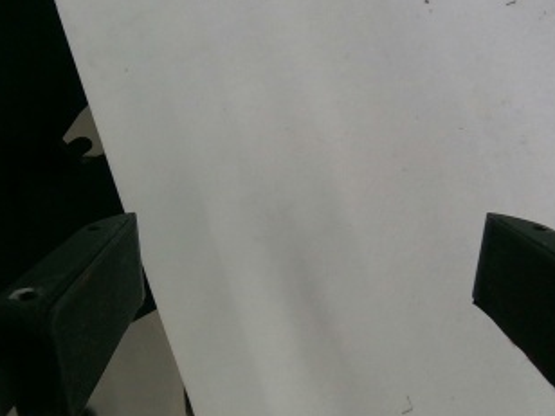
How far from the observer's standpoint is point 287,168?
0.201 metres

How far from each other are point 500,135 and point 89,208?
30.0cm

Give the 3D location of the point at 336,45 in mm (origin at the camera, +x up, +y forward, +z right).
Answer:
(85, 204, 30)

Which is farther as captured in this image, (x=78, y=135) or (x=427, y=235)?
(x=78, y=135)

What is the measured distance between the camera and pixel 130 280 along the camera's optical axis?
0.300 ft

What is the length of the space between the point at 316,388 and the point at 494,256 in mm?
128

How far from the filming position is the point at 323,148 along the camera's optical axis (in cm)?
20.0

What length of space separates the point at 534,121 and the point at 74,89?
39.7 centimetres

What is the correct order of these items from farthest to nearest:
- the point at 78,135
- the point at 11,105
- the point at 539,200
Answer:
the point at 78,135 → the point at 11,105 → the point at 539,200

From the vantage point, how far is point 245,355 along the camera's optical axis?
0.195m

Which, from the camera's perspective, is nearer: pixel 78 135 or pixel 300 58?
pixel 300 58

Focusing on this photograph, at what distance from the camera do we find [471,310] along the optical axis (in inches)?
7.37

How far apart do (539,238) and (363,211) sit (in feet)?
0.377

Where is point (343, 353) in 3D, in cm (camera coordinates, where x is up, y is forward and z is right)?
(-7.1, 19.1, 3.2)

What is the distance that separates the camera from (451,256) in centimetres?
19.0

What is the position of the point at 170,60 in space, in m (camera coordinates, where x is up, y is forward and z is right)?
(0.080, 0.212, -0.058)

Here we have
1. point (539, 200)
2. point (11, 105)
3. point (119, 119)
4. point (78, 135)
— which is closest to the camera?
point (539, 200)

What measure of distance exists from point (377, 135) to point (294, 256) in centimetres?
7.4

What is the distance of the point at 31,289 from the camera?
0.207ft

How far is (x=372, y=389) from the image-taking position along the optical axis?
0.617 ft

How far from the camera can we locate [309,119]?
0.202 meters

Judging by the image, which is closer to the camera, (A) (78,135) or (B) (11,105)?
(B) (11,105)

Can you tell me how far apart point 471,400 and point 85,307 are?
184mm
